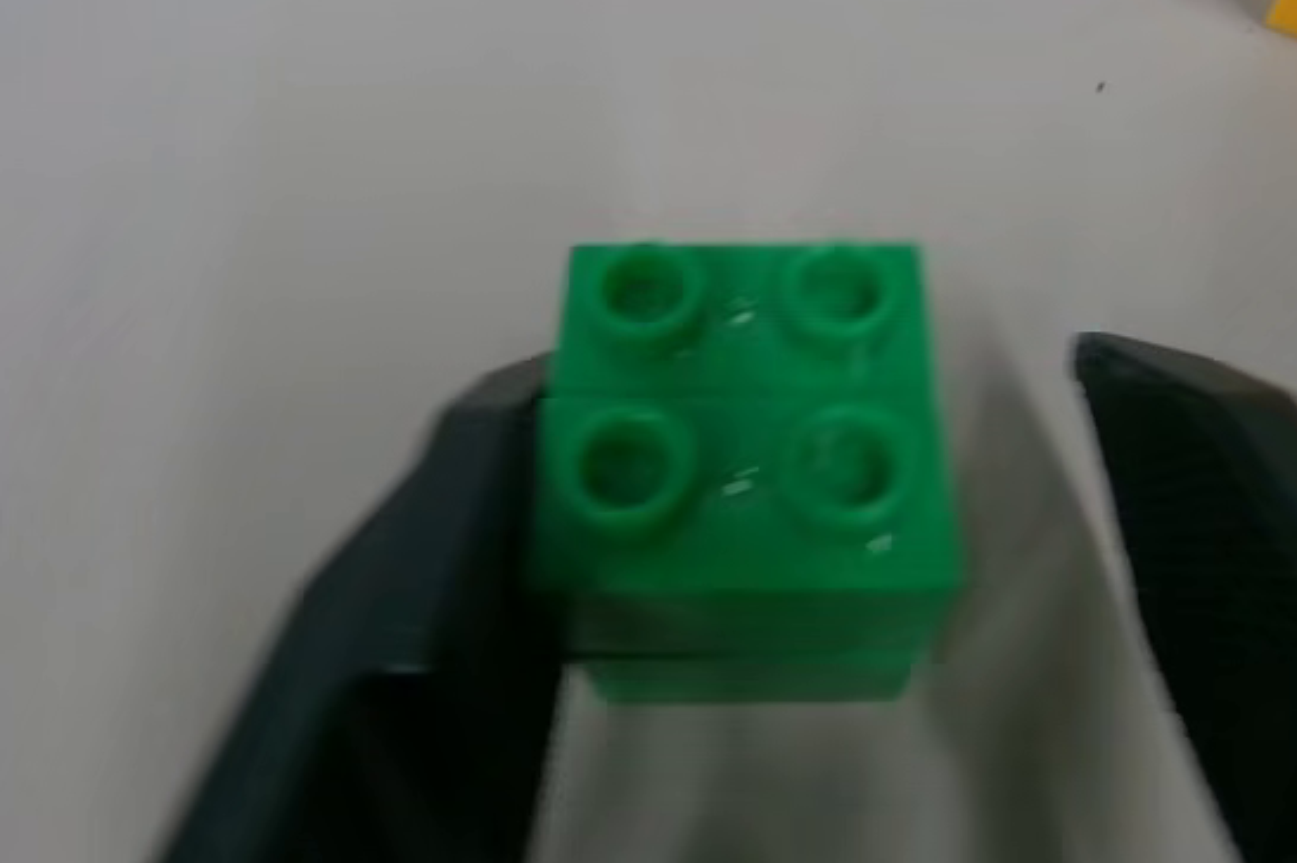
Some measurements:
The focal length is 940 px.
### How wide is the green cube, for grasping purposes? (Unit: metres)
0.03

